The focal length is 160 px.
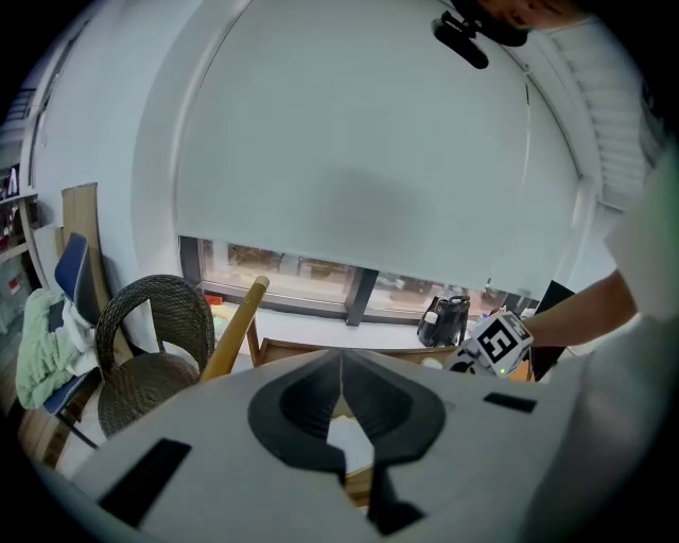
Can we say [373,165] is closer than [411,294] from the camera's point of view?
Yes

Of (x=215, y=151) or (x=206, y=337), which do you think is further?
(x=215, y=151)

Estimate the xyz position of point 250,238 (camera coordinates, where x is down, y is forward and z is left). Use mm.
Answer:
(-128, 569, 340)

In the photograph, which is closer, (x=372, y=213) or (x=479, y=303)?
(x=372, y=213)

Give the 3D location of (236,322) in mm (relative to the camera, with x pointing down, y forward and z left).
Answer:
(72, 195, 143)

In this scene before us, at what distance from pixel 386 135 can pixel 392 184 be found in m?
0.186

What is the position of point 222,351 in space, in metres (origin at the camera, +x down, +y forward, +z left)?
(0.095, 0.152, 0.136)

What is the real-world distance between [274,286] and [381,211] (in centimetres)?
72.8

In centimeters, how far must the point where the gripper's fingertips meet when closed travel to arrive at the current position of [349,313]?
74.6

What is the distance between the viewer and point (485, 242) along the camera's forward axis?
69.3cm

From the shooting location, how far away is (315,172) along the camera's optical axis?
1.649 feet

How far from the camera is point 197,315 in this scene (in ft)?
1.233

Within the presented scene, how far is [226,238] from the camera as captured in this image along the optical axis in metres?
0.555

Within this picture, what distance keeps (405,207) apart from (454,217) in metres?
0.267

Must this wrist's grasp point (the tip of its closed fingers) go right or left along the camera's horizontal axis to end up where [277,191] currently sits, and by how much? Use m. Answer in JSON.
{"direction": "left", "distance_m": 0.225}

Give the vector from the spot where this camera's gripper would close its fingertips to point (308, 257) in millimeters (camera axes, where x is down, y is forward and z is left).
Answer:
(-109, 518, 130)

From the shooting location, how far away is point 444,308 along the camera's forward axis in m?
0.772

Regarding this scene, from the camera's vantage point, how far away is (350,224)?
59.0 centimetres

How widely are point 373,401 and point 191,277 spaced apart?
1015 millimetres

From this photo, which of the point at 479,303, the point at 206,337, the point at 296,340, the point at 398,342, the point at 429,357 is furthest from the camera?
the point at 479,303

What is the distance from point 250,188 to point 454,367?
0.770 metres

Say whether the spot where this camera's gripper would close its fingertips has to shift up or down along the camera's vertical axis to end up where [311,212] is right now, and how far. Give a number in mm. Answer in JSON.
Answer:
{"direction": "up", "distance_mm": 266}

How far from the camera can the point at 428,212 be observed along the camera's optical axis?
600mm

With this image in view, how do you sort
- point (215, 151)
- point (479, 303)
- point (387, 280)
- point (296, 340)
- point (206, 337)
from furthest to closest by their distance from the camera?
point (479, 303) → point (387, 280) → point (296, 340) → point (215, 151) → point (206, 337)

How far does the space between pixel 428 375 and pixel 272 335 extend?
29.24 inches

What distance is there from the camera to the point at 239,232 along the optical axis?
21.80 inches

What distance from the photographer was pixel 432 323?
0.804 m
